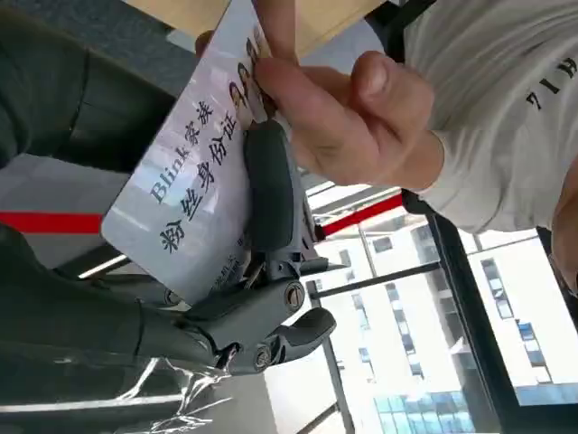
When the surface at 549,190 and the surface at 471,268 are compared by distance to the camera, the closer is the surface at 549,190.
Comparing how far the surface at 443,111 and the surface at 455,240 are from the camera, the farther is the surface at 455,240.
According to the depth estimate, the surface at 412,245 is 12 feet from the camera.
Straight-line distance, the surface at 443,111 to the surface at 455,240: 10 feet.
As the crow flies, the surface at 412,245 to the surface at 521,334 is 4 feet.
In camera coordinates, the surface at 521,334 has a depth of 10 feet.
